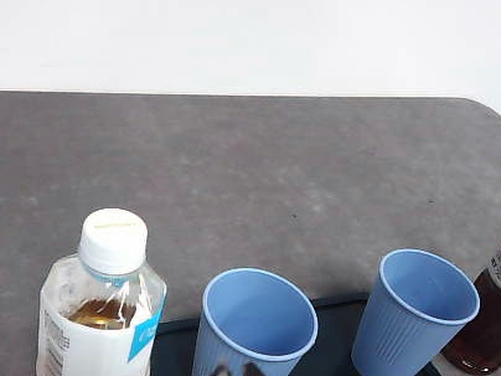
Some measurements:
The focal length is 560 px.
is the cup less than 10 centimetres across
Return a boolean. True
Should the cup go left or right if it is to be horizontally centred in this photo? Left
